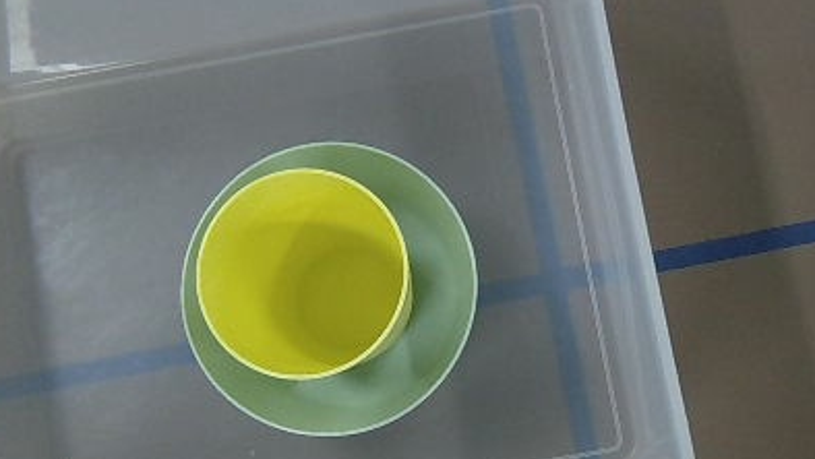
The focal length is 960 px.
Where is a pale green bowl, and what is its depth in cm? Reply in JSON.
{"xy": [350, 402], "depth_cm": 41.2}
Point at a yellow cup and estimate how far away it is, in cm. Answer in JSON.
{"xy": [303, 271], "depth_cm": 42.0}
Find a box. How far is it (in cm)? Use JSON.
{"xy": [77, 79], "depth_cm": 44.1}
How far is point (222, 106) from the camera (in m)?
0.440
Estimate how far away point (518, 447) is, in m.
0.421
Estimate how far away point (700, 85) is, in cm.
43.7
